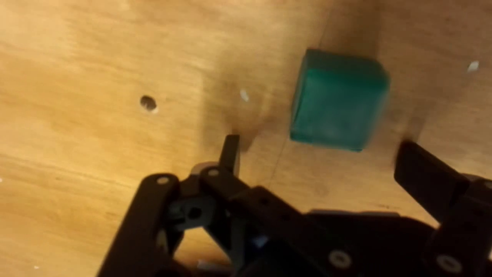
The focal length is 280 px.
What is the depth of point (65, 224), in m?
0.206
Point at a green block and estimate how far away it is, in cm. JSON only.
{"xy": [338, 104], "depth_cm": 11.3}
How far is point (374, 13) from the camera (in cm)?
12.1
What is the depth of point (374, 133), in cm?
14.7
